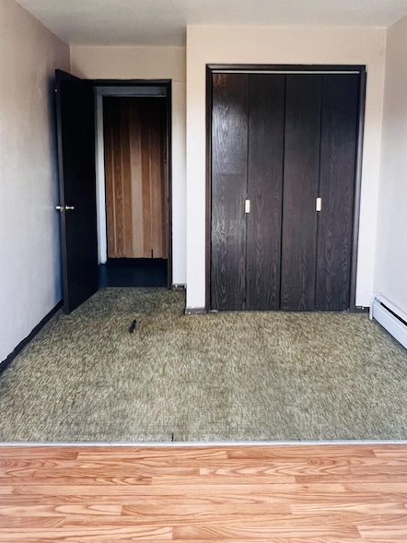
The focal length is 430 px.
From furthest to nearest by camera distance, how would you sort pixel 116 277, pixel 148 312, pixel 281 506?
pixel 116 277
pixel 148 312
pixel 281 506

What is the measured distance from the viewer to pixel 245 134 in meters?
3.67

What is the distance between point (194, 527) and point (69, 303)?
258 cm

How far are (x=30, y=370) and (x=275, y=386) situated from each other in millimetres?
1610

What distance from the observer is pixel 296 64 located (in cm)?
351

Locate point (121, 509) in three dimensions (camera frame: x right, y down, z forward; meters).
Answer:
(-0.33, 0.94, 1.84)

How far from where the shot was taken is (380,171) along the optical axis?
12.1 feet

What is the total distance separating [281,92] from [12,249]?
8.23 ft

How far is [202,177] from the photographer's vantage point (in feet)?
12.3

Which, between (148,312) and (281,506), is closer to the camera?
(281,506)

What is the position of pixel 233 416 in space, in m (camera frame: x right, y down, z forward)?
(0.16, 0.77, 2.44)

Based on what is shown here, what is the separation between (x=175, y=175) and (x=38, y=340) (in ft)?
6.76

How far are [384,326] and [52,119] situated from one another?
335 centimetres

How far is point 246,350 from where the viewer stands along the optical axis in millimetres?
3258

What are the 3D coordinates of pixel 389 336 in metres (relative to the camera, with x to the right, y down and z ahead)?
(1.48, 0.50, 3.50)

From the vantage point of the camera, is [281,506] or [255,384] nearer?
[281,506]

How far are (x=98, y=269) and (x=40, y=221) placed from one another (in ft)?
5.07

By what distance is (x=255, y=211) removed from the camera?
3.82m

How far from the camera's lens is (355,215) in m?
3.82

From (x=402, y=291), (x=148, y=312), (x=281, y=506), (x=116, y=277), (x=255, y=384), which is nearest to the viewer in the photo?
(x=281, y=506)

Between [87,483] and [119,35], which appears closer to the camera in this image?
[87,483]

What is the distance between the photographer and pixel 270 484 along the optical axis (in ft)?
6.46

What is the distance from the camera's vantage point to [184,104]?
4221mm
